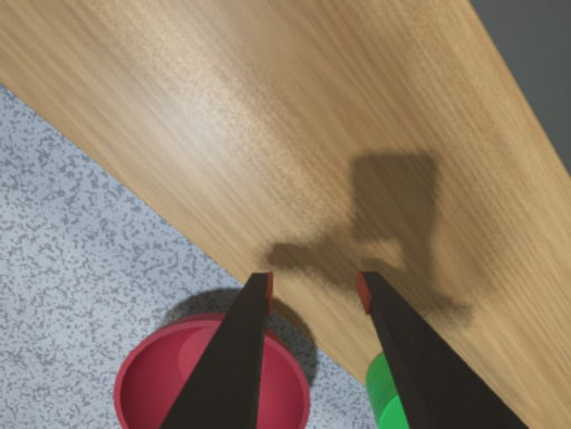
the spot at [238, 177] from gripper fingertips: 0.060 m
Up/down to aim the fingers at the bowl @ [174, 362] (camera frame): down
the bowl @ [174, 362] side relative to gripper (left/right): left
the spot at [500, 148] lateral side vs the fingertips: right
